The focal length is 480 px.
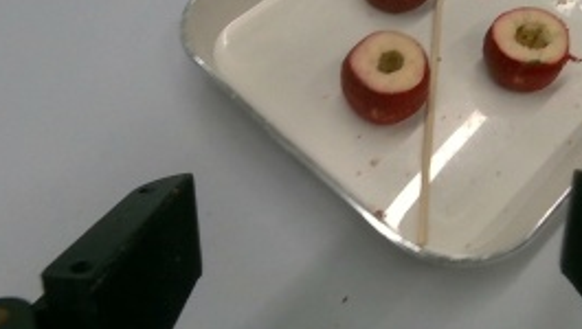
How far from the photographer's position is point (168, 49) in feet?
0.66

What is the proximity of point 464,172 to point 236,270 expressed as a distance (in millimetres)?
83

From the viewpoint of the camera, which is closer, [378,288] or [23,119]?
[378,288]

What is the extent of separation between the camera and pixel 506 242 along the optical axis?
0.438ft

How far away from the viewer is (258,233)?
0.518ft

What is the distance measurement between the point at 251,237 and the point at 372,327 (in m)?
0.05

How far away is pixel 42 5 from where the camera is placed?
22.1 centimetres

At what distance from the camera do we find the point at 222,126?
0.592 ft

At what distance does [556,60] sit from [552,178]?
0.04 metres

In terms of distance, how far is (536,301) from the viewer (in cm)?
13.8

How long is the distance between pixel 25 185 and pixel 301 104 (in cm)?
10.2

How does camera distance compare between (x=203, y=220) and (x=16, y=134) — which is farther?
(x=16, y=134)

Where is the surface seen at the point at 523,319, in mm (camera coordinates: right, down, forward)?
(70, 46, 136)

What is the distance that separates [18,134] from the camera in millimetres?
188

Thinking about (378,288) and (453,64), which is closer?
(378,288)

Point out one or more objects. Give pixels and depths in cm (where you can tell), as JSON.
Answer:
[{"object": "fruits", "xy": [387, 75], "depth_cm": 15.7}, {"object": "skewer", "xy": [431, 93]}]

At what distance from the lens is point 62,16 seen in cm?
21.7

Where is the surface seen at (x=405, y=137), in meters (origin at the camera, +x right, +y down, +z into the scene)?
(0.041, -0.010, 0.167)
